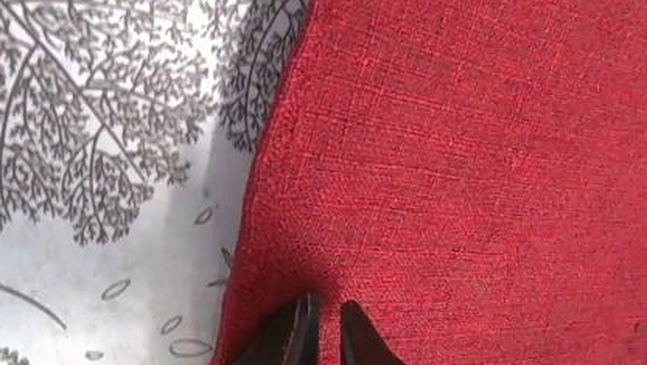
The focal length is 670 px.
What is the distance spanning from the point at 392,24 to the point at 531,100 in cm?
4.7

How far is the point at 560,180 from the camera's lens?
0.589 feet

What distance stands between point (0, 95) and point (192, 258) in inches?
1.85

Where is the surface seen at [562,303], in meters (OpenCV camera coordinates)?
(0.074, 0.038, 0.204)

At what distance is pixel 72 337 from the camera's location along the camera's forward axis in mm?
125

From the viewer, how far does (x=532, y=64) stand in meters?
0.157

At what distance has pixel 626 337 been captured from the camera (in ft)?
0.762

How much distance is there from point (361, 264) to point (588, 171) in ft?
0.246

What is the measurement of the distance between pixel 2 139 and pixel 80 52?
0.060 ft

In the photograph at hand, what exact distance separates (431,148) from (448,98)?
0.038 ft

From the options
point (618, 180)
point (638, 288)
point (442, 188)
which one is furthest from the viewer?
point (638, 288)

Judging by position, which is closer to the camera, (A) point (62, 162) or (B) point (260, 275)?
(A) point (62, 162)

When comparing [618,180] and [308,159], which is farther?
[618,180]

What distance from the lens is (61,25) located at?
10.4 centimetres

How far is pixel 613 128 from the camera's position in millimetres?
182

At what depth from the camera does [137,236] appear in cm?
12.5

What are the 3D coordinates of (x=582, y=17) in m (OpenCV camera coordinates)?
(0.061, -0.039, 0.160)

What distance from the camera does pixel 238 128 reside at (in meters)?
0.127

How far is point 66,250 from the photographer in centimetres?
11.8

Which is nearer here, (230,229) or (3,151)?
(3,151)

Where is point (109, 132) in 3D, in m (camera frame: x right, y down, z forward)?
(-0.036, -0.008, 0.115)

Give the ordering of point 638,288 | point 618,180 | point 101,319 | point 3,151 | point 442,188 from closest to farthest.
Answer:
point 3,151, point 101,319, point 442,188, point 618,180, point 638,288

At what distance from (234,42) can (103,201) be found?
0.119 ft
